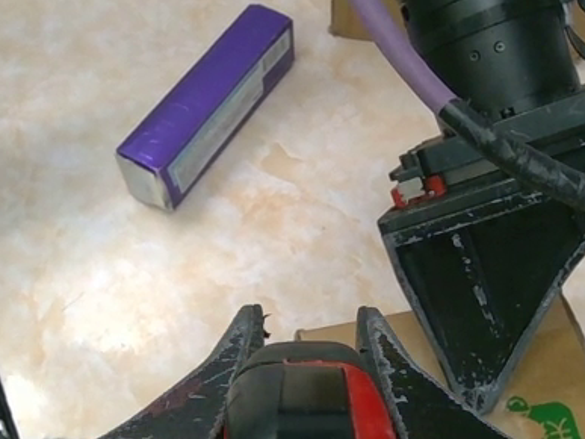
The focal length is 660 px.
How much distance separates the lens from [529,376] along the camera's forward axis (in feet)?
0.802

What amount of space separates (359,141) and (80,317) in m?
0.254

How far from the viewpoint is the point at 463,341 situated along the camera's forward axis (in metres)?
0.230

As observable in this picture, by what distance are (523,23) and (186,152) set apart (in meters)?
0.310

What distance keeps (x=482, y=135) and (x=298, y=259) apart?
0.328 m

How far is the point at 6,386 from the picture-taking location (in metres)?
0.432

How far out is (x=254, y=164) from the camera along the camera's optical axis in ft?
1.732

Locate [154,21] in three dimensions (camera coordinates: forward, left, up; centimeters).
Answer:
(61.2, 12.5, 18.1)

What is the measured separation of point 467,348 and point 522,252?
0.042m

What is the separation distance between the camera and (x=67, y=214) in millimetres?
502

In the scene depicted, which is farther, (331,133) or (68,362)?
(331,133)

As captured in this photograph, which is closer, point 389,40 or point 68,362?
point 389,40

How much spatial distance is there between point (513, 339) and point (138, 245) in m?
0.326

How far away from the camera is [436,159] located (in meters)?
0.226

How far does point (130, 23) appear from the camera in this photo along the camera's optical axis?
611mm

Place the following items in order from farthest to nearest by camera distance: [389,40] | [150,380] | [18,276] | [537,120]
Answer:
[18,276] > [150,380] > [537,120] > [389,40]

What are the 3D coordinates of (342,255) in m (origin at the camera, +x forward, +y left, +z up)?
(0.485, -0.038, -0.026)

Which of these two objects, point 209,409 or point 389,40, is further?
point 389,40

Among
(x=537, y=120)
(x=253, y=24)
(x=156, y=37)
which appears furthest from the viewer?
(x=156, y=37)

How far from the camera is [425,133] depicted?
547mm

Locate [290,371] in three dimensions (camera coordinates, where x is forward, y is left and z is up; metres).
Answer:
(0.100, 0.000, -0.023)

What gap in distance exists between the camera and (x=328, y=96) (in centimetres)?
56.8

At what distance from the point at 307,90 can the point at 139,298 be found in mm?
232
